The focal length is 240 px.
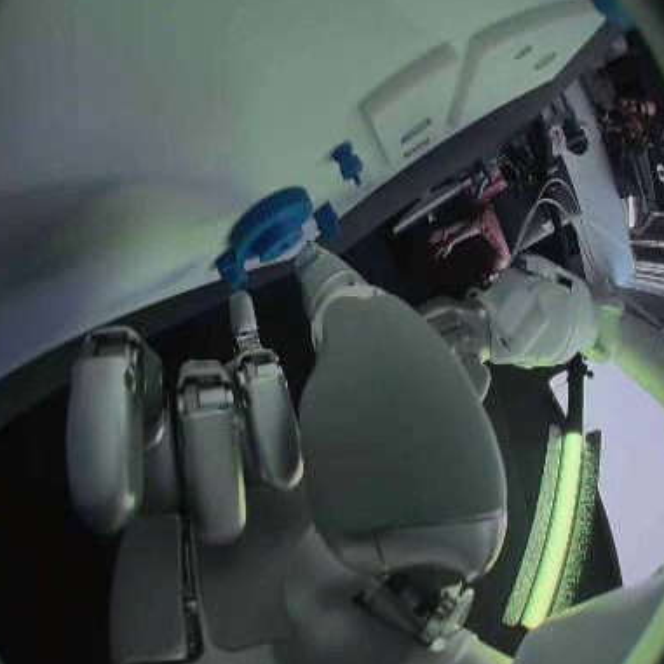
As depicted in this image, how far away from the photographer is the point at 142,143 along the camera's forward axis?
46mm

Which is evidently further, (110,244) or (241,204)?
(241,204)

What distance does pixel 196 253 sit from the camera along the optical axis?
0.428 feet

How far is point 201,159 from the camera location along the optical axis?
0.230ft

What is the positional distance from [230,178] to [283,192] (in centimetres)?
4.5

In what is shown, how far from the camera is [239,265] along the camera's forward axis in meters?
0.161

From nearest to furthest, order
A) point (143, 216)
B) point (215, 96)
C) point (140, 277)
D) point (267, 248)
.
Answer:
point (215, 96), point (143, 216), point (140, 277), point (267, 248)

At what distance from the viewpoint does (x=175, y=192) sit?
7.5cm

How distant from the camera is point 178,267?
0.129 m

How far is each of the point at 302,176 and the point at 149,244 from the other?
0.308ft

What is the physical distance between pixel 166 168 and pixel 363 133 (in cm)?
11.1

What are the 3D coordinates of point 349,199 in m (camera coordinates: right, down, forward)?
(0.020, -0.112, 0.235)

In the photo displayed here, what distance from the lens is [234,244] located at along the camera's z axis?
0.467 feet

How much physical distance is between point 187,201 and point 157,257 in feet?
0.123

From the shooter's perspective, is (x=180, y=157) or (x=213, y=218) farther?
(x=213, y=218)

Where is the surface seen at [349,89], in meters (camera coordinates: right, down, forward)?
(0.010, -0.083, 0.082)

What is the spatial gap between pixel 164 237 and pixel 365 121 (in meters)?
0.117

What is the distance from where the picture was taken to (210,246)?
0.136 m

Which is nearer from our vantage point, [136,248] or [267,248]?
[136,248]

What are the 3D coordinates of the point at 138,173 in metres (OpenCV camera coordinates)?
(-0.061, -0.042, 0.053)

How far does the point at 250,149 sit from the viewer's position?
8.4 centimetres

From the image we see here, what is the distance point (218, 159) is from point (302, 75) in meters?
0.041

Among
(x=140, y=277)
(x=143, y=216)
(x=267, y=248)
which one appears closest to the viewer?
(x=143, y=216)
